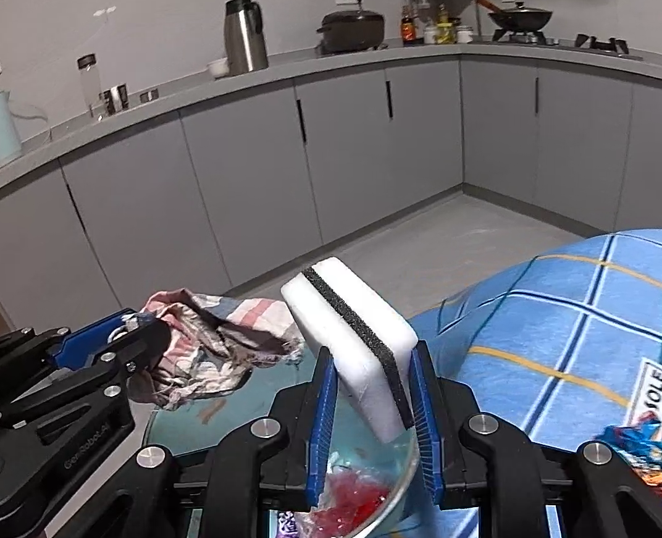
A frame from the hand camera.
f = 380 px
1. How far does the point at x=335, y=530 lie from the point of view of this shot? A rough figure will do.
The point at x=335, y=530 lies at roughly 28 centimeters from the camera.
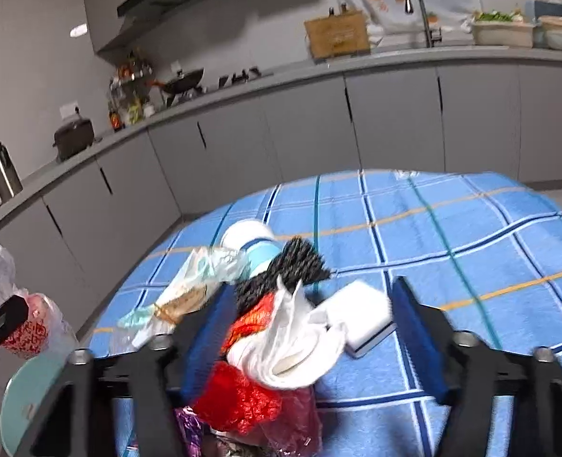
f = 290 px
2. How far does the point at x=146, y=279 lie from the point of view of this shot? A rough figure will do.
The point at x=146, y=279 lies at roughly 40 centimeters from the camera.
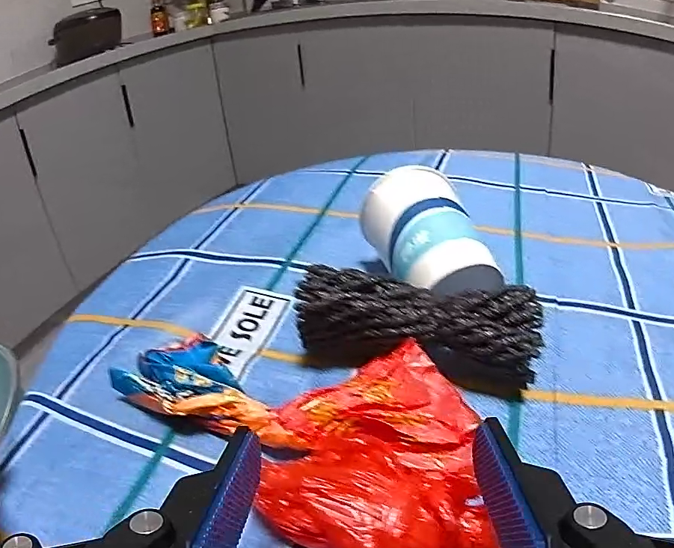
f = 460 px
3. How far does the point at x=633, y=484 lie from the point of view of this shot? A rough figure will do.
The point at x=633, y=484 lies at roughly 15 centimeters from the camera.
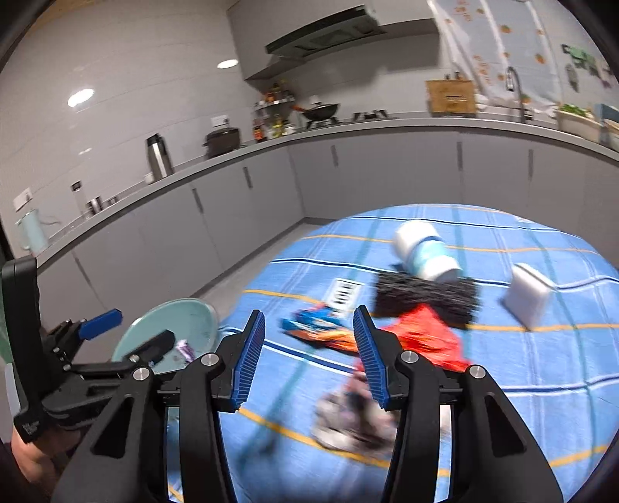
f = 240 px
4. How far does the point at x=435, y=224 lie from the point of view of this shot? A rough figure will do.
The point at x=435, y=224 lies at roughly 39 centimeters from the camera.
